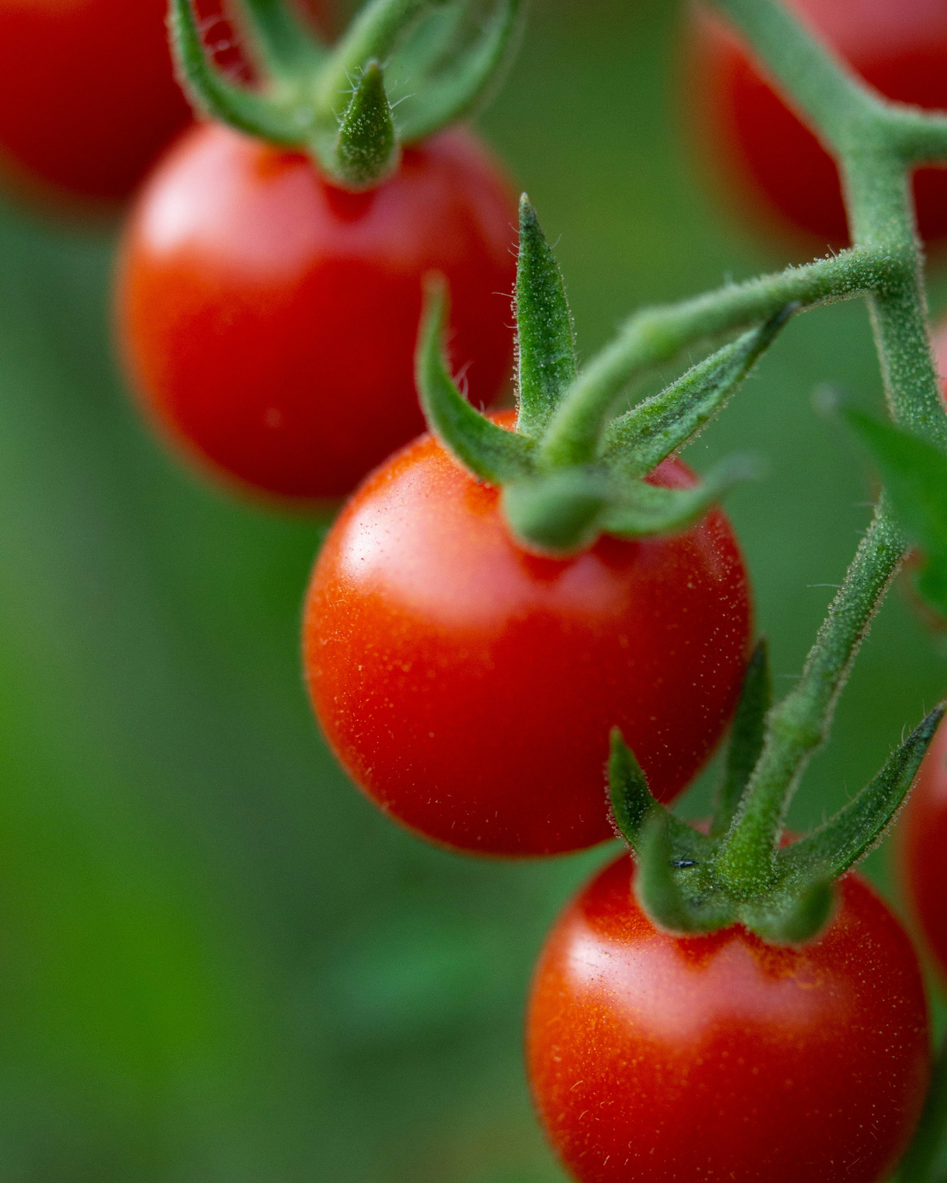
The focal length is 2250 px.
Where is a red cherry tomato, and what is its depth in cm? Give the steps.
Location: (515, 658)
Edge pixels: (305, 633), (739, 686)
Span in the image = √((739 − 305)² + (686 − 633)²) = 437 px
True span ≈ 2.6 cm
Distance from the camera = focal length × true span ÷ span in the image = 2250 × 2.6 ÷ 437 = 13.4 cm
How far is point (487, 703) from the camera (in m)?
0.13
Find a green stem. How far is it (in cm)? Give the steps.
Location: (807, 712)
Edge pixels: (731, 889), (888, 513)
Span in the image = √((888 − 731)² + (889 − 513)²) = 407 px
True span ≈ 2.4 cm
Distance from the camera = focal length × true span ÷ span in the image = 2250 × 2.4 ÷ 407 = 13.3 cm
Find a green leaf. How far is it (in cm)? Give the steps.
Location: (540, 329)
Edge pixels: (523, 194), (544, 428)
Span in the image = √((544 − 523)² + (428 − 194)²) = 235 px
True span ≈ 1.4 cm
Distance from the camera = focal length × true span ÷ span in the image = 2250 × 1.4 ÷ 235 = 13.4 cm
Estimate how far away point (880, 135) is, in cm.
15.1
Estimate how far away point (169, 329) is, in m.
0.17
